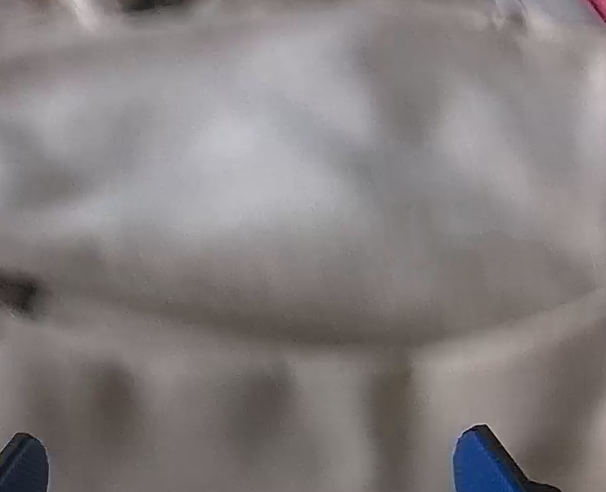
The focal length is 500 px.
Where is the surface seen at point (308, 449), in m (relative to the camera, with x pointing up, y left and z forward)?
(-0.057, -0.002, 0.133)

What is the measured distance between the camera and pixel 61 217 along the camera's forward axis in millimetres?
175

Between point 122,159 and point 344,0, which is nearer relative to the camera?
point 122,159

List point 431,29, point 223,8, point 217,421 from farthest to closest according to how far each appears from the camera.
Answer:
point 223,8 → point 431,29 → point 217,421

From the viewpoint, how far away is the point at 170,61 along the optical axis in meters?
0.239

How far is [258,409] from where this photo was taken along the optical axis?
13.9cm

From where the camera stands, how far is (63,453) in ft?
0.429

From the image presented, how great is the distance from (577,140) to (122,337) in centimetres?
18.9

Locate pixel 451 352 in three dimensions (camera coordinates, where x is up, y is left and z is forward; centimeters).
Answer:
(-3.0, -4.4, 14.1)

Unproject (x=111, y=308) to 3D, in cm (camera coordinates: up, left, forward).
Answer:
(-2.1, 6.7, 16.7)

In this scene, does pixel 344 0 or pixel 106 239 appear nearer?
pixel 106 239

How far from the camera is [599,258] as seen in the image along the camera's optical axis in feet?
0.482

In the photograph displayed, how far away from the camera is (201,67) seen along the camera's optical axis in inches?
9.25

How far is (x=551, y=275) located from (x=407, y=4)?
158 millimetres

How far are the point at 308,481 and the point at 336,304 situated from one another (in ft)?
0.171

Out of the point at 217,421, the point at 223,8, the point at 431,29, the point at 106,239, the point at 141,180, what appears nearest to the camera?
the point at 217,421

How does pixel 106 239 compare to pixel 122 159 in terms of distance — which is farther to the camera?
pixel 122 159

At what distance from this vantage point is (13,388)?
0.139 metres

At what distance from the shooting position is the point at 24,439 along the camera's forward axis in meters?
0.091

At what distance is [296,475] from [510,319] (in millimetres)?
78

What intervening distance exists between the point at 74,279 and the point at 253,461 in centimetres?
8.9

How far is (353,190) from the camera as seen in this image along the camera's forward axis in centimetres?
16.9

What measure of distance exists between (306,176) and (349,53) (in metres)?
0.081
